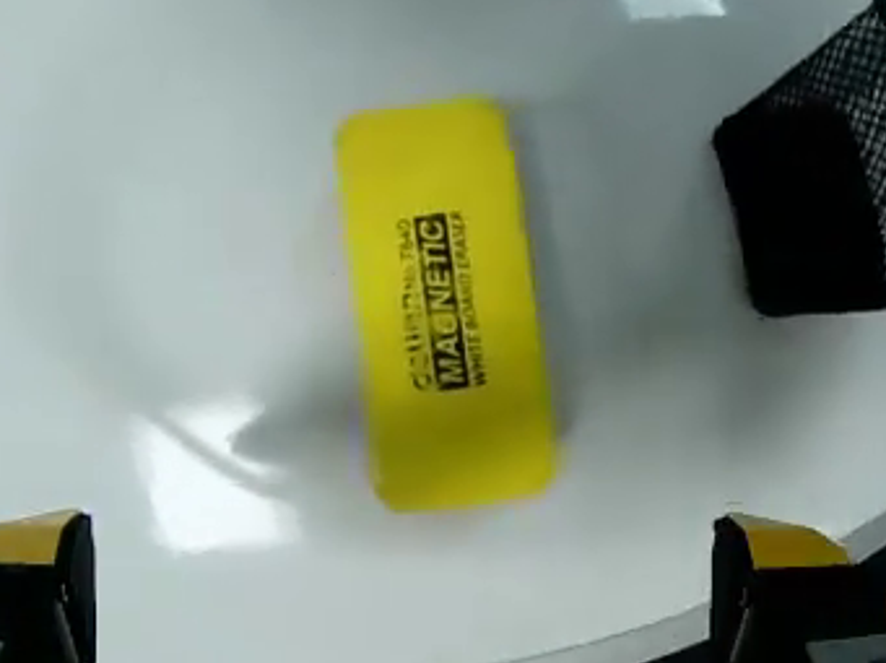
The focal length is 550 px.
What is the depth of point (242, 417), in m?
0.167
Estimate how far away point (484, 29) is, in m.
0.176
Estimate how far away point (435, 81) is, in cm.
17.5
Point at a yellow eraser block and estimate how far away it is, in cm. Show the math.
Location: (461, 432)
Endpoints: (414, 108), (470, 505)
Size in the image = sqrt((470 - 414)^2 + (505 - 108)^2) = 401 px
Actual size: about 11.0 cm
Depth = focal length * actual size / size in the image = 550 * 11.0 / 401 = 15.1 cm
